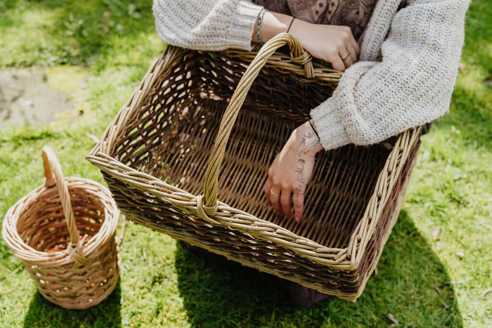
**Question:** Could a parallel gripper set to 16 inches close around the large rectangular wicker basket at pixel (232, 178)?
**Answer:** no

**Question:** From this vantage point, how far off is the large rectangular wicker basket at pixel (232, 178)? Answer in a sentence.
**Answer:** From where the picture was taken, the large rectangular wicker basket at pixel (232, 178) is about 54.6 inches away.

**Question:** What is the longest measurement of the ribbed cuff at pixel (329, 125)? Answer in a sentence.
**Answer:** The overall length of the ribbed cuff at pixel (329, 125) works out to 3.1 inches.

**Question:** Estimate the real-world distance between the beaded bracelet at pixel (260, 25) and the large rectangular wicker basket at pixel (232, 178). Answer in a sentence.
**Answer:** Measured point to point, the beaded bracelet at pixel (260, 25) and the large rectangular wicker basket at pixel (232, 178) are 12.8 inches apart.

